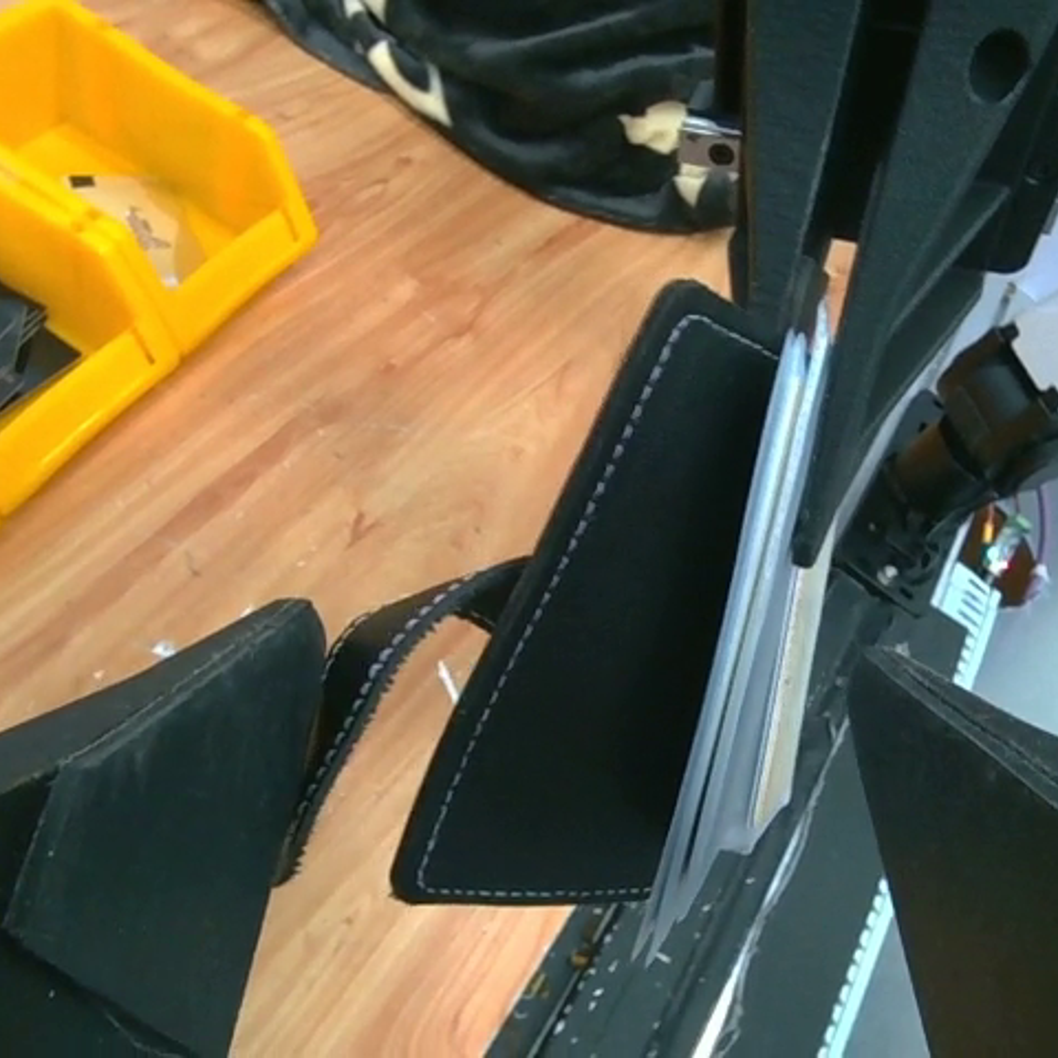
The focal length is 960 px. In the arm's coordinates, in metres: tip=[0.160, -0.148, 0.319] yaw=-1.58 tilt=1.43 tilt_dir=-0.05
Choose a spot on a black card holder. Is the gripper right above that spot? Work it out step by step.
Black card holder: at (541, 814)
Spot straight below the gripper: (569, 657)
Offset right in the image ≈ 0.001 m
Offset up in the image ≈ -0.020 m
Image right, in the arm's axes = (cos(yaw), sin(yaw)) = (cos(-1.58), sin(-1.58)) = (-0.009, -1.000)
Image up, in the arm's axes = (-sin(yaw), cos(yaw)) = (1.000, -0.009)
Move = offset right × image right + offset up × image up = 0.001 × (-0.009, -1.000) + (-0.020) × (1.000, -0.009) = (-0.020, -0.001) m
New position = tip + move = (0.160, -0.148) + (-0.020, -0.001) = (0.140, -0.149) m
Distance to move = √((-0.020)² + (-0.001)²) = 0.02002 m
Lined up (within 0.02 m)? 0.02002 ≥ 0.02, so no
